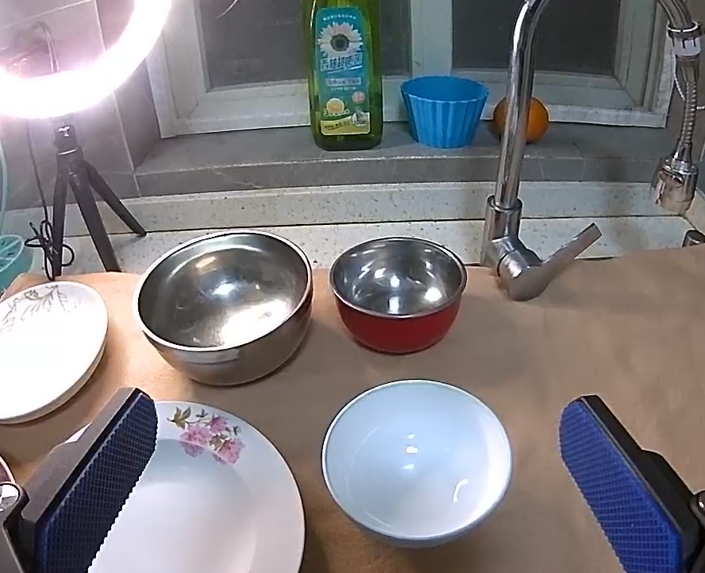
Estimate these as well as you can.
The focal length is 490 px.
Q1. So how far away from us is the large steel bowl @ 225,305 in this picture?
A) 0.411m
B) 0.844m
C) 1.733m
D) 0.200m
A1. A) 0.411m

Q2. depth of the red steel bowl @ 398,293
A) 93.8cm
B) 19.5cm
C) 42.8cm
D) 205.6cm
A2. C) 42.8cm

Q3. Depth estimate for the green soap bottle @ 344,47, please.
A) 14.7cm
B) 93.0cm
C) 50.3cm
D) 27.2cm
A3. C) 50.3cm

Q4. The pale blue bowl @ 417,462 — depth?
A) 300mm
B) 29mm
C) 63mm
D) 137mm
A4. A) 300mm

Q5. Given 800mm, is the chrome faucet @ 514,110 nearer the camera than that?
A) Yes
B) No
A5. A) Yes

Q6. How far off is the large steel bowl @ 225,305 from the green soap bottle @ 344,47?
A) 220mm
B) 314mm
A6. B) 314mm

